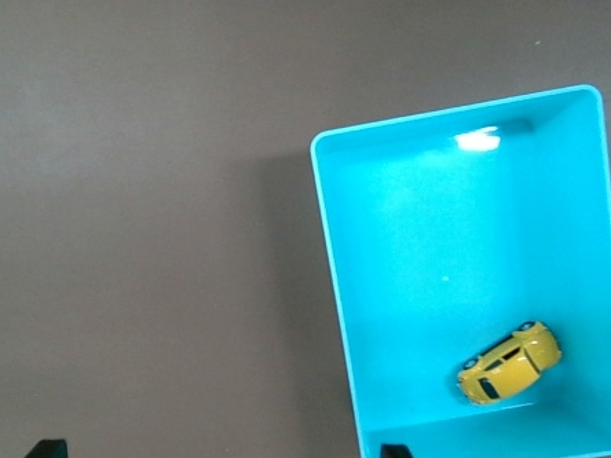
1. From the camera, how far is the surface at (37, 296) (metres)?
approx. 0.538 m
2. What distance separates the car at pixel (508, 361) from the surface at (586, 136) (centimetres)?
approx. 21.9 cm
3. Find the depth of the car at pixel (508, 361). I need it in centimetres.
approx. 53.0 cm
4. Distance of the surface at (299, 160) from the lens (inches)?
approx. 21.5 in
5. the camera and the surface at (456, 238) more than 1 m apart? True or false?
false
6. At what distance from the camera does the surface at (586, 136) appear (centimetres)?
approx. 47.0 cm
